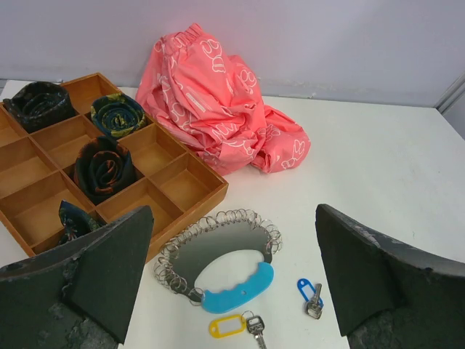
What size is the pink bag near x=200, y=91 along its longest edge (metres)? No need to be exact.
0.36 metres
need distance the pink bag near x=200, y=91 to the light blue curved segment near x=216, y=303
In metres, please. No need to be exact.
0.33 metres
